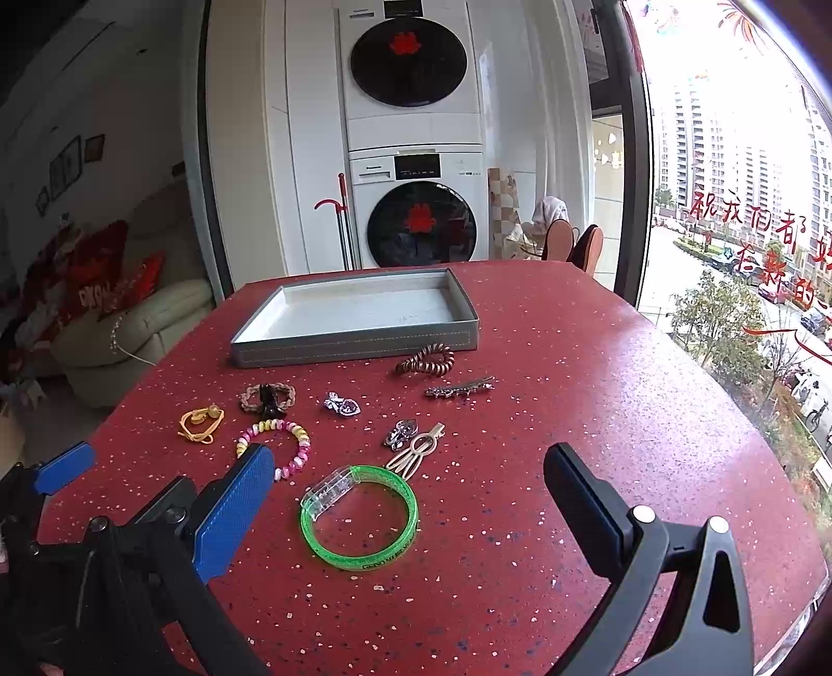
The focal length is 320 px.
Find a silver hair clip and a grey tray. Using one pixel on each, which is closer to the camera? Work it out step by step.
Silver hair clip: pixel (345, 407), depth ≈ 27.9 cm
Grey tray: pixel (382, 313), depth ≈ 45.7 cm
Depths: 27.9 < 45.7
Closer to the camera: silver hair clip
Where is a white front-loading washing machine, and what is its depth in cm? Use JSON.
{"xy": [403, 94], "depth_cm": 104.5}
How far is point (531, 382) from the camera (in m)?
0.300
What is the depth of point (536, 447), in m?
0.229
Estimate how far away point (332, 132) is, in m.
1.156
